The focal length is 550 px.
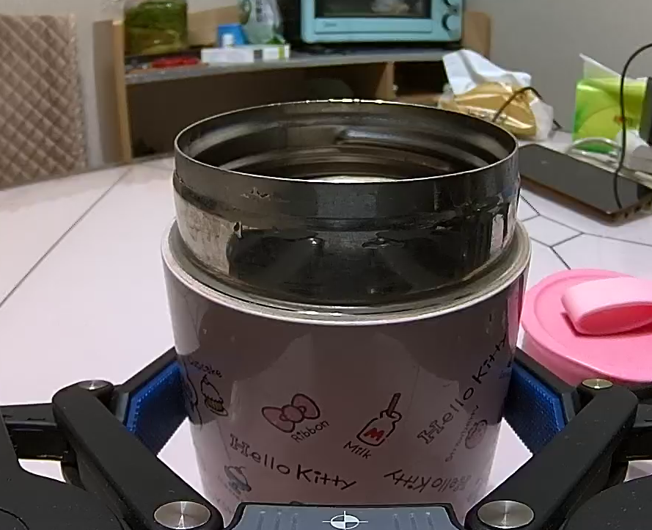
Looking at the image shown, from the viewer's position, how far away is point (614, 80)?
537 millimetres

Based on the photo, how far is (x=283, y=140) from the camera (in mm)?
125

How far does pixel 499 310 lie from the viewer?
9.8 centimetres

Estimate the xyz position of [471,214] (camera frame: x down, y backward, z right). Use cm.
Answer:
(-0.8, -9.0, 2.4)

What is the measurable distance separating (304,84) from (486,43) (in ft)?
1.50

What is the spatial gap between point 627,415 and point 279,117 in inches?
3.82

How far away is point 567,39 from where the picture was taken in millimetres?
1029

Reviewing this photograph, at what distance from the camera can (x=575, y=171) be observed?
0.46m

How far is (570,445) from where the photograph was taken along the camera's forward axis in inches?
3.05

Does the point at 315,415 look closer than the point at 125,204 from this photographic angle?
Yes

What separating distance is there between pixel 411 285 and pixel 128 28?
1185mm

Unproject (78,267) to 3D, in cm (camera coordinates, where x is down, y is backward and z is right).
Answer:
(0.4, -34.4, -16.5)

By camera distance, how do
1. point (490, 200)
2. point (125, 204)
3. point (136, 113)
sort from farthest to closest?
point (136, 113)
point (125, 204)
point (490, 200)

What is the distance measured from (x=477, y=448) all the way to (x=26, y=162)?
114.6 cm

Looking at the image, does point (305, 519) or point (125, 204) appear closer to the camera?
point (305, 519)

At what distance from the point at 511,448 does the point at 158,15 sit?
1123 mm

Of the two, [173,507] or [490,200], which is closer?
[173,507]

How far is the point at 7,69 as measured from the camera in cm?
94.1

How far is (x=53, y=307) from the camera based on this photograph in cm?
29.6

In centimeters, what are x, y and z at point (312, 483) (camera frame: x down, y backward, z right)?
(4.3, -10.3, -0.3)

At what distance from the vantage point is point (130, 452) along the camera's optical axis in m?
0.08

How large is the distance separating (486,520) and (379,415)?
0.04m

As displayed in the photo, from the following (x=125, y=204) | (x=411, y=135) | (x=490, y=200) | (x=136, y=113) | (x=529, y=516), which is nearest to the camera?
(x=529, y=516)
